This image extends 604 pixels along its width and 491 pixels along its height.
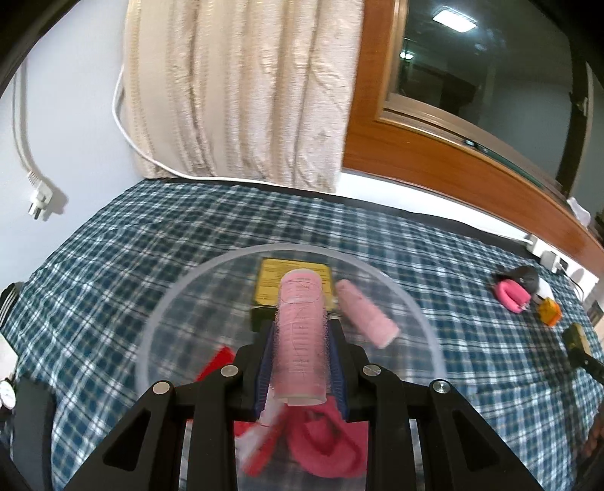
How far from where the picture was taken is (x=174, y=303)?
16.6cm

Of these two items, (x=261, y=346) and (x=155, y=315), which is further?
(x=155, y=315)

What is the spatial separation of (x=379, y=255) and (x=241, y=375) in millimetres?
255

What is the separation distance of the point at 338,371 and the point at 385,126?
38.8 cm

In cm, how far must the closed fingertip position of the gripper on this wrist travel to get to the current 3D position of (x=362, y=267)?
10.9

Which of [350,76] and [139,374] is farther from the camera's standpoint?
[350,76]

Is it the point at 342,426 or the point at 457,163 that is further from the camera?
the point at 457,163

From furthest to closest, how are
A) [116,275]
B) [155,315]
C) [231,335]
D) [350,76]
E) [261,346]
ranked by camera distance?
[350,76] → [116,275] → [231,335] → [155,315] → [261,346]

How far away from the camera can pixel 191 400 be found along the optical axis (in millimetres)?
62

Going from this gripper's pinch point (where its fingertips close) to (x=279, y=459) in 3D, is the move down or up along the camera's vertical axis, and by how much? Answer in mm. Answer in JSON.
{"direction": "down", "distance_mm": 74}

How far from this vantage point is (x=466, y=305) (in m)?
0.24

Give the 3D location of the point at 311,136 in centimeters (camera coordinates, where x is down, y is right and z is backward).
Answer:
(-21.1, 1.3, -33.9)

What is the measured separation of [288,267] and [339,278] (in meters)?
0.05

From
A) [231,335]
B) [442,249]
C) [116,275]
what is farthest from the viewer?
[442,249]

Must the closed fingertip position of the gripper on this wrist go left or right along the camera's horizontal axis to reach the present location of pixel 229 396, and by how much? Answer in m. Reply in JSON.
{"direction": "left", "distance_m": 0.024}

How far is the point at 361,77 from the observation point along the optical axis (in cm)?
27.5

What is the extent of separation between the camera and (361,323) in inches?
7.34

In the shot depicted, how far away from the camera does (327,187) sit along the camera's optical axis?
42.0 cm

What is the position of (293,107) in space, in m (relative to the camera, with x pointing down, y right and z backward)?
(-0.250, -0.017, -0.307)

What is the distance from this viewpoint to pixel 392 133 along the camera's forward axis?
330 mm

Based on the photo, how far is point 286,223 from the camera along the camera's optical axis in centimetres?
32.2

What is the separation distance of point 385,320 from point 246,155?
34.9cm

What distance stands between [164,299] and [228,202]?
0.760 feet

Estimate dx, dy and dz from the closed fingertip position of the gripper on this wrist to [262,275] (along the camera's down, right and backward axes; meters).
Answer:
(-0.027, -0.033, -0.057)

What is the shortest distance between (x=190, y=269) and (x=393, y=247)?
262 millimetres

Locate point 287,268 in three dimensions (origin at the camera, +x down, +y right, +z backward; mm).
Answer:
(2, -14, -199)

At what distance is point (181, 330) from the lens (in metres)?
0.17
